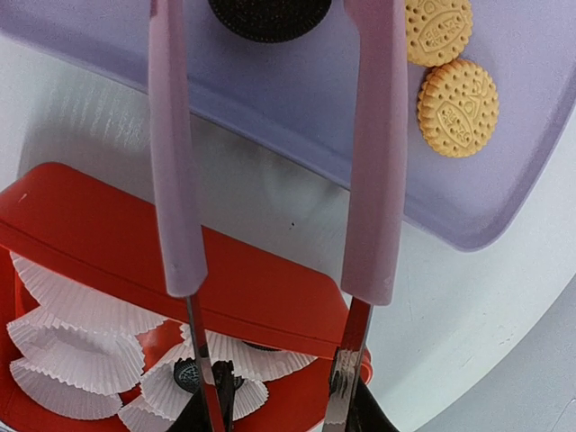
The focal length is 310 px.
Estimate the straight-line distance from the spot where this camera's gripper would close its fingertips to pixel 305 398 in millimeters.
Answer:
86

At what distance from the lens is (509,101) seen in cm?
13.2

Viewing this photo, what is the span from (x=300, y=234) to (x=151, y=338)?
0.11 m

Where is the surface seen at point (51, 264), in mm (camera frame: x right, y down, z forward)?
(-67, 14, 72)

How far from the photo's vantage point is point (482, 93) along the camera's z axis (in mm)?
117

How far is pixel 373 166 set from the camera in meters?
0.06

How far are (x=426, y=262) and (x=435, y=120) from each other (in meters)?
0.10

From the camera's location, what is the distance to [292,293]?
13.3 cm

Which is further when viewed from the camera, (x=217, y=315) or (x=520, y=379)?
(x=520, y=379)

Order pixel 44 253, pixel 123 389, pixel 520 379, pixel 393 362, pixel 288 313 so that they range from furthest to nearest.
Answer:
pixel 520 379, pixel 393 362, pixel 123 389, pixel 288 313, pixel 44 253

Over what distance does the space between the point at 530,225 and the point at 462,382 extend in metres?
0.23

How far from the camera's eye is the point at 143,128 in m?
0.11

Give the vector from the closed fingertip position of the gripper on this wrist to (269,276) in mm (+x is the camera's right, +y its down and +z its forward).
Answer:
(-4, -26, 40)

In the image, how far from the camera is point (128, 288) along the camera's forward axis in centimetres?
8.4

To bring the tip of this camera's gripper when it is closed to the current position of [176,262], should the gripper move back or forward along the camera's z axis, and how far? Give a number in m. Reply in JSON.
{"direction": "back", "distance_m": 0.034}

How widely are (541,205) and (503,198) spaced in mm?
61

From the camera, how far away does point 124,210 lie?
113 mm

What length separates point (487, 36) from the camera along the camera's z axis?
0.11 meters

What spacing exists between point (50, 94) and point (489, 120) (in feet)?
0.66

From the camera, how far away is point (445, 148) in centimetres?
12.9

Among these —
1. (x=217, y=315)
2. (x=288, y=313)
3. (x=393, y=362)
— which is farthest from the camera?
(x=393, y=362)

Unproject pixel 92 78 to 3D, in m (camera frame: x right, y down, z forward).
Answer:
(-0.076, -0.055, 0.100)

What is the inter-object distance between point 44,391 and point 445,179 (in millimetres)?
300

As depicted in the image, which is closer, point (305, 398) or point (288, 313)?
point (288, 313)

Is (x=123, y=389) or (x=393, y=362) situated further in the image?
(x=393, y=362)

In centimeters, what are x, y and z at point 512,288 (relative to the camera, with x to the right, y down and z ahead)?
(21.0, 6.5, 22.2)

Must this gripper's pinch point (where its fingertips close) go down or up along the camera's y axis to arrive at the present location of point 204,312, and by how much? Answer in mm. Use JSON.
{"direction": "up", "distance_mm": 21}
